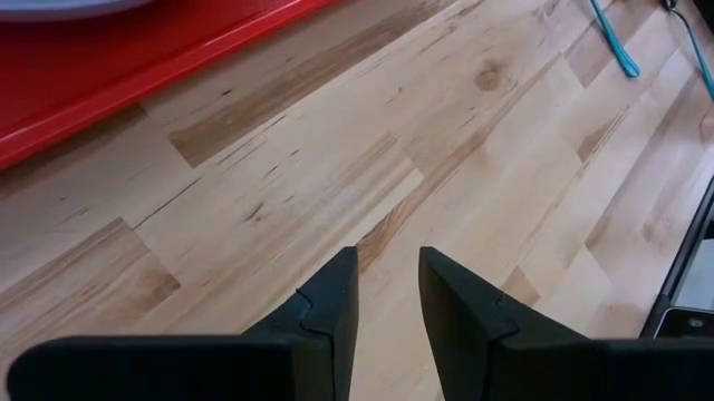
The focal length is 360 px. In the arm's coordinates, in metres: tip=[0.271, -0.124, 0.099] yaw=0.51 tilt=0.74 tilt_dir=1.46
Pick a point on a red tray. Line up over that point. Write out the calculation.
Red tray: at (80, 66)
Spot straight below the gripper: (292, 276)
Error right in the image ≈ -0.109 m
Error up in the image ≈ 0.098 m
Image right, in the arm's axes = (cos(yaw), sin(yaw)) = (cos(0.51), sin(0.51)) = (0.873, 0.488)
Image up, in the arm's axes = (-sin(yaw), cos(yaw)) = (-0.488, 0.873)
Move = error right × image right + error up × image up = -0.109 × (0.873, 0.488) + 0.098 × (-0.488, 0.873) = (-0.143, 0.032) m
Target = tip + move = (0.271, -0.124) + (-0.143, 0.032) = (0.128, -0.092) m
Length of the move = √((-0.143)² + 0.032²) = 0.147 m
Lined up already (within 0.02 m)? 0.147 ≥ 0.02, so no
